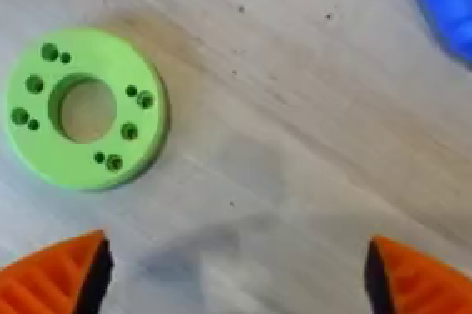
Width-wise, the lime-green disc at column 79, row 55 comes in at 89 mm.
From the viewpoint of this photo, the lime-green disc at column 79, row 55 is 333 mm away.
